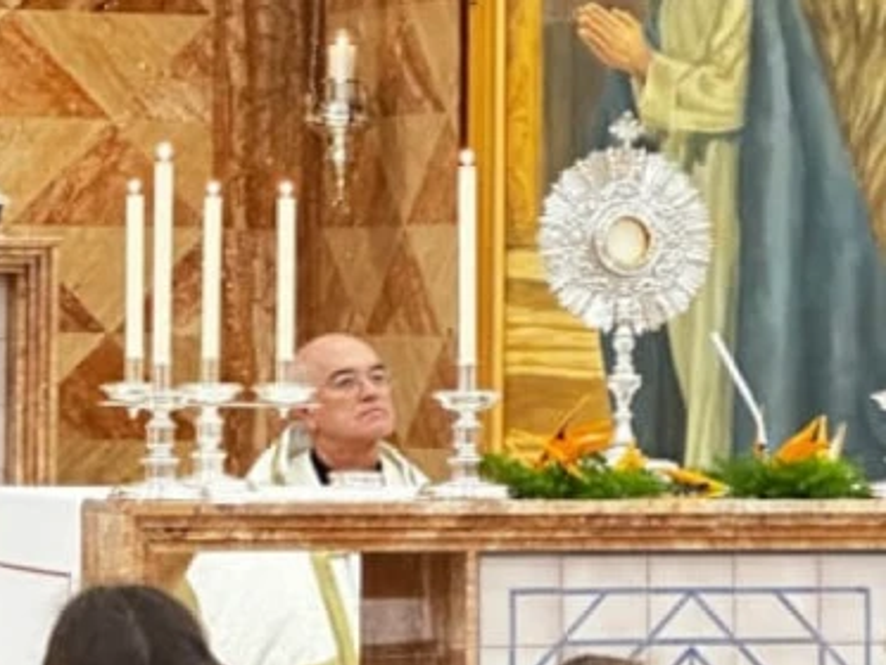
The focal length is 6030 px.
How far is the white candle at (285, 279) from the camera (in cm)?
1163.7
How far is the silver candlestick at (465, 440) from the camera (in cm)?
1168.5
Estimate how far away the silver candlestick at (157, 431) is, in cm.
1157.2
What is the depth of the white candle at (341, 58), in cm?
2197.8
